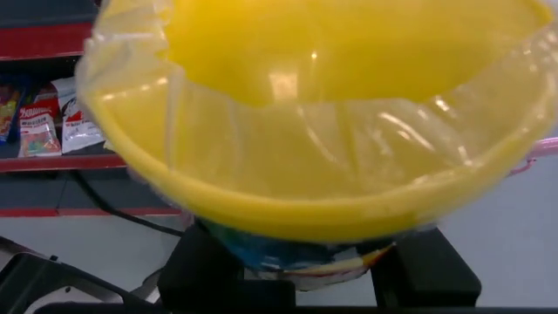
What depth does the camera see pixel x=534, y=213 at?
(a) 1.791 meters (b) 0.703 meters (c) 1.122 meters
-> (c)
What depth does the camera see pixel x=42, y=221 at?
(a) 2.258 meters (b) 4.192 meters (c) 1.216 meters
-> (c)
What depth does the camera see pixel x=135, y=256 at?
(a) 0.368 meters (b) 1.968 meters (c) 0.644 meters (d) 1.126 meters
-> (d)
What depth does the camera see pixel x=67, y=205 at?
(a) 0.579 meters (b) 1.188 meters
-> (b)
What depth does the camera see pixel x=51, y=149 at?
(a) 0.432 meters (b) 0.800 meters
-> (b)
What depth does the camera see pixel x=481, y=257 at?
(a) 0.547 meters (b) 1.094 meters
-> (b)
